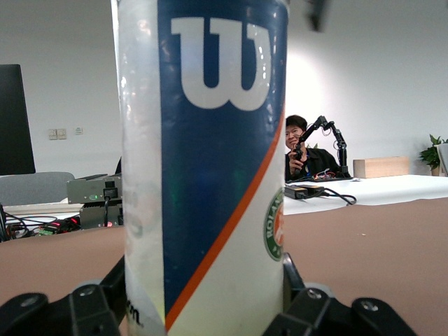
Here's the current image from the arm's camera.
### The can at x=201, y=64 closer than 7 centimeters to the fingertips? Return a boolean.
False

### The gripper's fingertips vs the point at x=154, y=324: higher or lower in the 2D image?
Higher

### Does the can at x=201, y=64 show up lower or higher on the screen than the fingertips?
Higher

